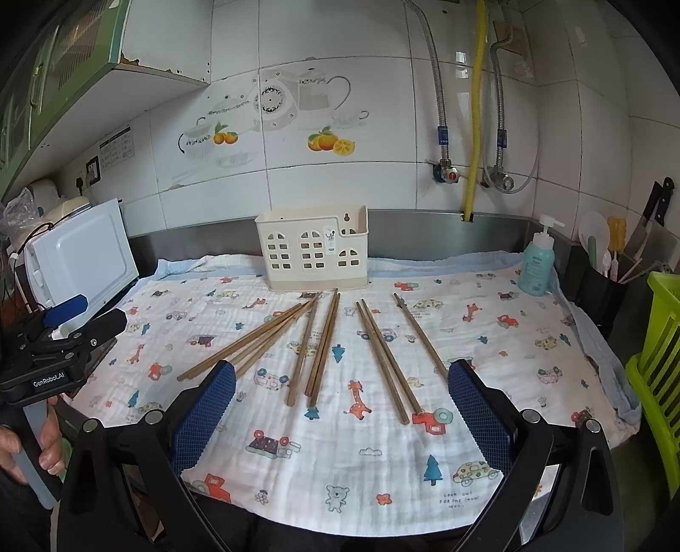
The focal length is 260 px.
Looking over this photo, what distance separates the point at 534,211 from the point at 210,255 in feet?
2.717

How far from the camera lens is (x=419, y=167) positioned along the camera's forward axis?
1.655 ft

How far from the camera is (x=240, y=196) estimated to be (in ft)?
1.837

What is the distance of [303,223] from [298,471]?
13.98 inches

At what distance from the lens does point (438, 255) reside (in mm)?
575

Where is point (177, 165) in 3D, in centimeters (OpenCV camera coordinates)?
(-41.1, -31.2, 51.7)

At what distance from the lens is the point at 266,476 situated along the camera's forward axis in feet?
0.634

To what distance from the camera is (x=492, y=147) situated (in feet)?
1.482

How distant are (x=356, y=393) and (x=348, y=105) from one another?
20.77 inches

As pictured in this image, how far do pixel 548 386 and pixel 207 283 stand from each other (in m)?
0.654

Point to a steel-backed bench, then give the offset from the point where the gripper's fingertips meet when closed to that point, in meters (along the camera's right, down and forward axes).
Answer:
(425, 225), offset (0.188, -0.176, 0.413)

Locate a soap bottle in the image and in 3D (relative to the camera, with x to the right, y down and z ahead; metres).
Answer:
(536, 271), at (0.384, -0.033, 0.403)

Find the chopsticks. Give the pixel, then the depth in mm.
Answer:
(323,344), 350 mm

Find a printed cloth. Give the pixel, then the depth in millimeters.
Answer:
(340,467), 203 millimeters

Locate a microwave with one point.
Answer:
(80,259)

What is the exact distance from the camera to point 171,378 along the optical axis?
0.981 ft

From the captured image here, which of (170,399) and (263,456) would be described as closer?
(263,456)

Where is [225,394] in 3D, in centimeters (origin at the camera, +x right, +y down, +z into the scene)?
(-4.8, 4.5, 9.8)

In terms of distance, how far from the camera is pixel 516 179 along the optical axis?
1.574ft

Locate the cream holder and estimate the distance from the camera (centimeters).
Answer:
(312,254), 45.0 centimeters

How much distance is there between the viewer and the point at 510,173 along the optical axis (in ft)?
1.563

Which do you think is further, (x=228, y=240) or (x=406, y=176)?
(x=228, y=240)

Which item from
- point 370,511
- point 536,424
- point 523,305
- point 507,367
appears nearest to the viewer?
point 536,424
